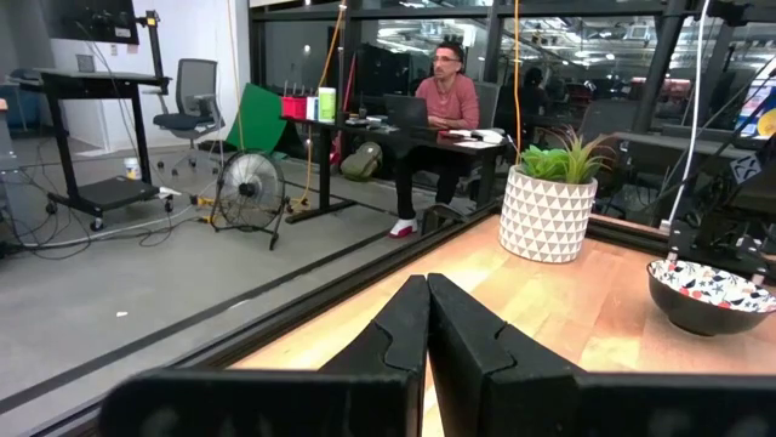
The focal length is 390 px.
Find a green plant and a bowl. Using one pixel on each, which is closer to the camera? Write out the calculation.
Green plant: at (570, 164), depth ≈ 58.1 cm
Bowl: at (694, 307), depth ≈ 41.2 cm
Depths: 41.2 < 58.1
Closer to the camera: bowl
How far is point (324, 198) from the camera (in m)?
3.094
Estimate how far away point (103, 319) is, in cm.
166.3
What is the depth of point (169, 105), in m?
3.512
